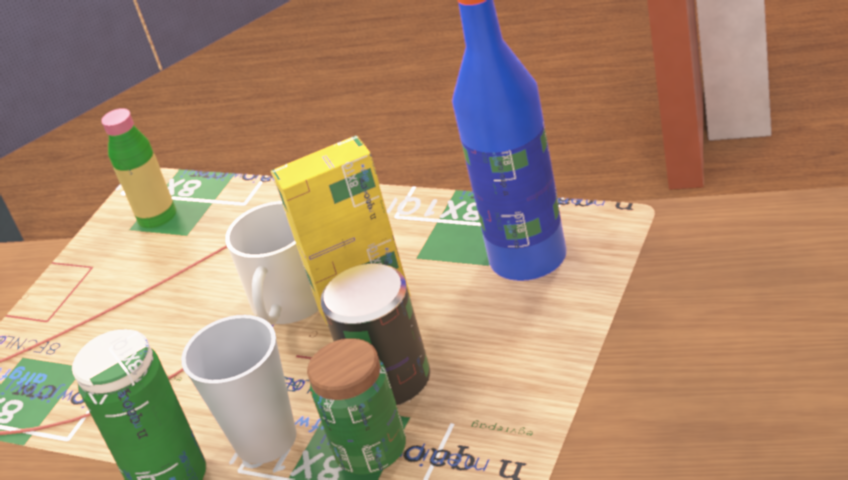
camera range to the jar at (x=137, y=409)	1032 millimetres.
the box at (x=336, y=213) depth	1168 millimetres.
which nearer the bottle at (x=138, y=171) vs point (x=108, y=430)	Point (x=108, y=430).
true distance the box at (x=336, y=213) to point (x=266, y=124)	2251 millimetres.
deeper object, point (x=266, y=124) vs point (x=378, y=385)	Point (x=266, y=124).
